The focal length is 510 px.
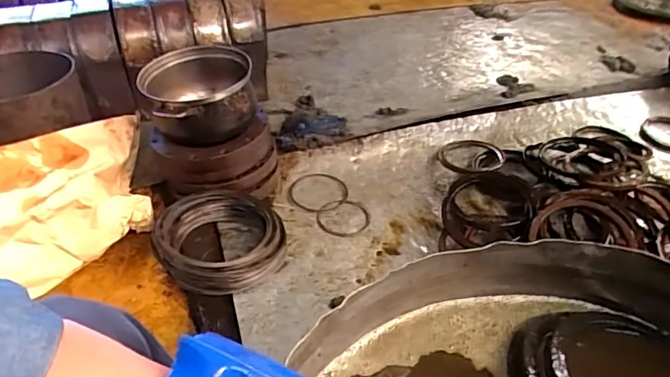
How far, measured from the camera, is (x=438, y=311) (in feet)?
1.76

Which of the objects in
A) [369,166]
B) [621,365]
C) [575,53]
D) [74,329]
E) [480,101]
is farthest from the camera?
[575,53]

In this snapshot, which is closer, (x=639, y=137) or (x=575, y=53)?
(x=639, y=137)

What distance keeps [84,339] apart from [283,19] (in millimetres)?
1532

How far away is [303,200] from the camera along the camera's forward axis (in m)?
1.04

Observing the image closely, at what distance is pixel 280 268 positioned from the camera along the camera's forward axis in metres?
0.91

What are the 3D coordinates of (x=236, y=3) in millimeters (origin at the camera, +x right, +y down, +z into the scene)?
(-224, -420, 1166)

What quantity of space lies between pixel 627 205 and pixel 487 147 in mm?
307

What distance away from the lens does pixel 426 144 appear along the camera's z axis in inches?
45.46

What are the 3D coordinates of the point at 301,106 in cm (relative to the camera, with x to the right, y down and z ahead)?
(-8.3, -20.5, 128.1)

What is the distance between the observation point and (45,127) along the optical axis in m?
0.96

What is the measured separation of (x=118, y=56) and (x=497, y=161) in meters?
0.90

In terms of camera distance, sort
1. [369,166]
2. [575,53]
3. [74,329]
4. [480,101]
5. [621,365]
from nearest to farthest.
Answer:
[74,329] → [621,365] → [369,166] → [480,101] → [575,53]

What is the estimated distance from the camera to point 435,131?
3.807 feet

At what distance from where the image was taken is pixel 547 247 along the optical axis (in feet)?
1.64

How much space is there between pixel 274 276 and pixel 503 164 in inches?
21.80

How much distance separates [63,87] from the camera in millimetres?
969

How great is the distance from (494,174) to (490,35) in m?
0.69

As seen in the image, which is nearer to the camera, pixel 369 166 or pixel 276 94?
pixel 369 166

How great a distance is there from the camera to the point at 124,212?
0.90 m

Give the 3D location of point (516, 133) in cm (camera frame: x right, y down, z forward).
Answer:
(42.4, -12.9, 118.1)

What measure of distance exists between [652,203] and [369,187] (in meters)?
0.57
